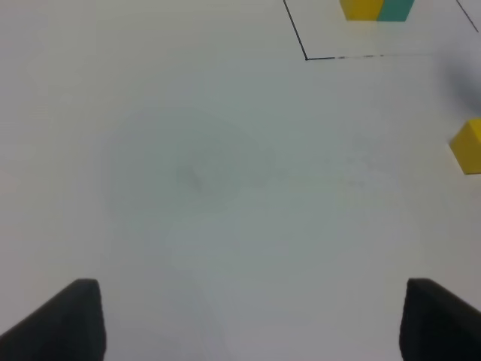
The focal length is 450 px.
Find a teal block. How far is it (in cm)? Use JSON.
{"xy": [391, 14], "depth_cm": 55.4}
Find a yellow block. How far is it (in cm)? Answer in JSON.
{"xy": [464, 144], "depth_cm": 43.7}
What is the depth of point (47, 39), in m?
0.48
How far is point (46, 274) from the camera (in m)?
0.35
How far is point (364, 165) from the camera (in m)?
0.44
